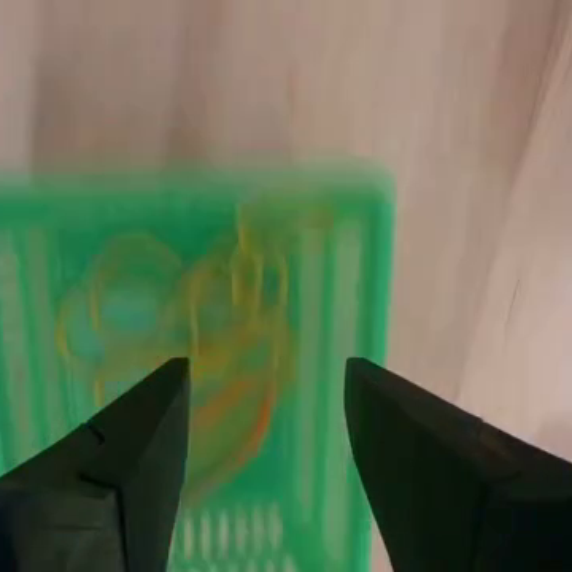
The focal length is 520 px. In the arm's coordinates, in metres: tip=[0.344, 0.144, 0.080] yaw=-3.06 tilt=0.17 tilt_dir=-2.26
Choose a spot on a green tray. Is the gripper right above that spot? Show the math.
Green tray: at (220, 267)
Spot straight below the gripper: (227, 285)
Gap right in the picture ≈ -0.003 m
Gap up in the picture ≈ 0.006 m
Picture right, in the arm's axes = (cos(yaw), sin(yaw)) = (cos(-3.06), sin(-3.06)) = (-0.997, -0.082)
Picture up, in the arm's axes = (-sin(yaw), cos(yaw)) = (0.082, -0.997)
Move = gap right * picture right + gap up * picture up = -0.003 * (-0.997, -0.082) + 0.006 * (0.082, -0.997) = (0.003, -0.006) m
Target = tip + move = (0.344, 0.144) + (0.003, -0.006) = (0.347, 0.138) m
Length of the move = sqrt(0.003^2 + (-0.006)^2) = 0.007 m
Lined up (within 0.02 m)? 0.007 < 0.02, so yes
